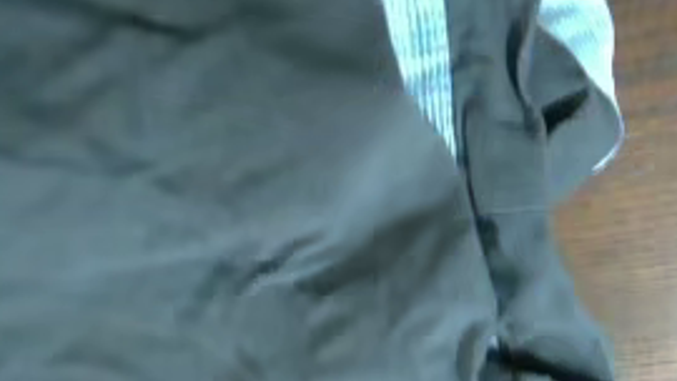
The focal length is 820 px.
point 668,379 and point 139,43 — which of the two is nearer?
point 139,43

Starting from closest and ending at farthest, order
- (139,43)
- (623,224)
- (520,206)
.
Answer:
(520,206) < (139,43) < (623,224)

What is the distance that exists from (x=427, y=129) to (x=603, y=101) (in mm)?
38

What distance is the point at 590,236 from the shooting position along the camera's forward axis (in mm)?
219

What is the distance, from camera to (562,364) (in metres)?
0.181

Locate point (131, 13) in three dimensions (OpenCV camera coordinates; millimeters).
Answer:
(-50, -42, 194)

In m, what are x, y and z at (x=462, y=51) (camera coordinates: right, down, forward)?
(0.026, -0.029, 0.175)

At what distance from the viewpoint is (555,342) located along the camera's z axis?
0.179 metres

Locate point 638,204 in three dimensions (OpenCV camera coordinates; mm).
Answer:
(77, 4, 215)

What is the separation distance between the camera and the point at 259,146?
0.185m

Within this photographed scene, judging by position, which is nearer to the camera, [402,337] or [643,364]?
[402,337]

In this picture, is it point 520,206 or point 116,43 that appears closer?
point 520,206

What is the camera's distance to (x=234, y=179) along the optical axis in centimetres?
18.9

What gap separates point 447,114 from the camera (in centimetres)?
17.5

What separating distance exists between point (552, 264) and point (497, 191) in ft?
0.063

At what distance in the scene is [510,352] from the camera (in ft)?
0.585

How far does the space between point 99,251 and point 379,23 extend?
0.091 metres

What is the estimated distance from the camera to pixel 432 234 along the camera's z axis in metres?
0.178

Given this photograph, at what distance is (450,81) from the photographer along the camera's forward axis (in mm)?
175

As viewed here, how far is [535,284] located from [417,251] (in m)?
0.026

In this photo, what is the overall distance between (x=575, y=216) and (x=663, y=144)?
28 millimetres

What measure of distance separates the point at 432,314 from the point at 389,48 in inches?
2.30

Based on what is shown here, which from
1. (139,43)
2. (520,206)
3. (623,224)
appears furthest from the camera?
(623,224)
